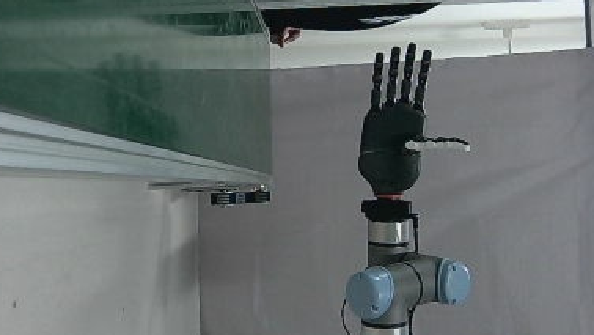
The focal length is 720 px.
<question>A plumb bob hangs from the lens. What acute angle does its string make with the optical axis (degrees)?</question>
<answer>About 87°</answer>
